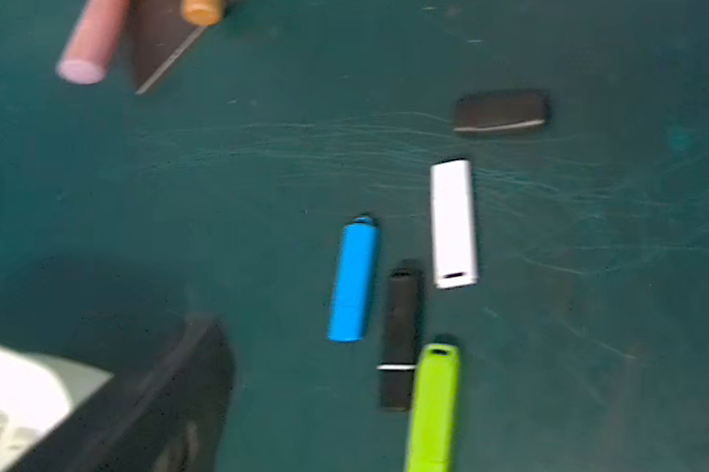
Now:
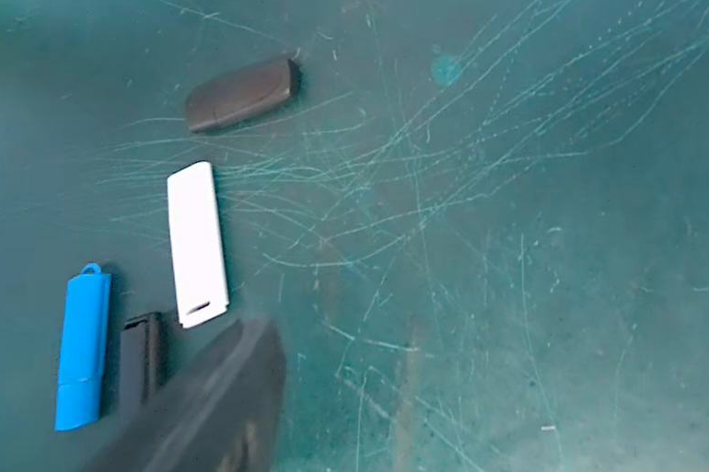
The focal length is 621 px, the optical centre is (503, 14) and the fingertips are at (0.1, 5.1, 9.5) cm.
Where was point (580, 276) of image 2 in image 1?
out of view
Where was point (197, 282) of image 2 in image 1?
[453, 255]
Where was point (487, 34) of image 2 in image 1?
out of view
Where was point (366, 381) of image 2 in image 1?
[587, 371]
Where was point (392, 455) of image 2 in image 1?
[605, 435]
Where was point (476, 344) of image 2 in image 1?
[686, 367]
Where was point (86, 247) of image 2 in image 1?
[354, 202]
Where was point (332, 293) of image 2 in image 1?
[564, 293]
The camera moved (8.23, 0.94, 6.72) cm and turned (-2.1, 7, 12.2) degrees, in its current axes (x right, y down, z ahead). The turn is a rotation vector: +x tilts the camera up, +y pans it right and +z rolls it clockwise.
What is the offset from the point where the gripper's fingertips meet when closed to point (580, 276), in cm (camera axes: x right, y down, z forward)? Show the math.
Match in image 1: out of view, so can't triangulate
Depth by eye ~ 21.5 cm
Right of the camera ~ 2.7 cm
Down from the camera ~ 8.5 cm
From the fingertips = (right, down, depth) - fingertips = (2.7, 8.5, 21.5) - (0.1, 5.1, 9.5) = (2.6, 3.4, 12.0) cm
Would the fingertips close on that exact spot? no
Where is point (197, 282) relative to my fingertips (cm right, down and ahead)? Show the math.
Match in image 1: (453, 255)
Lens distortion: small
With the camera's turn undone = (453, 255) rotated by (2.1, -7, -12.2) degrees = (427, 245)
Disparity in x = 427 - 197 = 230 px
Pixels from centre = 427 - 503 = -76 px
Depth = (focal length * move right - pixels from centre * move ahead) / disparity = (621 * 8.23 - (-76) * 6.72) / 230 = (5110.83 - (-510.72)) / 230 = 5621.55 / 230 = 24.4 cm
Right of the camera ~ -12.1 cm
Down from the camera ~ 9.9 cm
From the fingertips = (right, down, depth) - fingertips = (-12.1, 9.9, 24.4) - (0.1, 5.1, 9.5) = (-12.2, 4.8, 14.9) cm
Would the fingertips close on that exact spot? no
